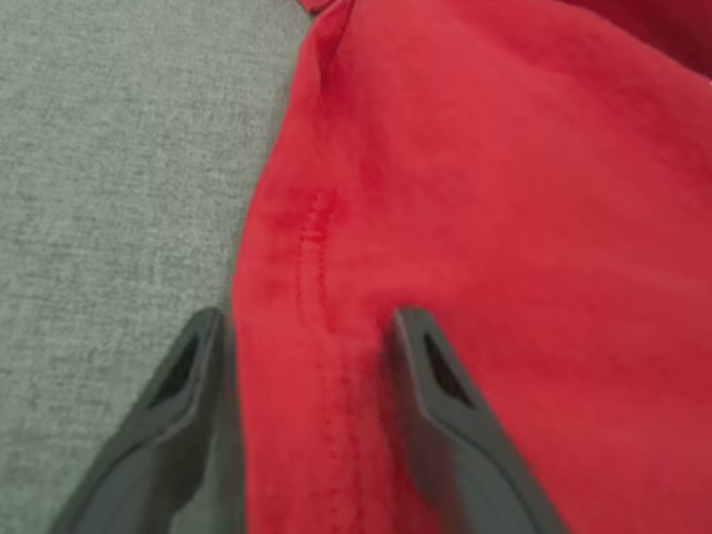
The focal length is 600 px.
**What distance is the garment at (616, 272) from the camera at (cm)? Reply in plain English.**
Seen from the camera, the garment at (616, 272) lies at a depth of 13.0 cm.

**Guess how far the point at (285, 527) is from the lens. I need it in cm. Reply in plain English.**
Relative to the camera, the point at (285, 527) sits at a depth of 8.1 cm.

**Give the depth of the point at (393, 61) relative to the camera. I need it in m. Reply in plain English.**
The distance from the camera to the point at (393, 61) is 0.152 m.

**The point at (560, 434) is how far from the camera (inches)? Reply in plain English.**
Along the camera's viewing axis, the point at (560, 434) is 4.1 in out.

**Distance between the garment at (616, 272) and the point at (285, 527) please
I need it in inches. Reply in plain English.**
A straight line from the garment at (616, 272) to the point at (285, 527) would be 3.5 in long.

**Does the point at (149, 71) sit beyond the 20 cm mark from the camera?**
No

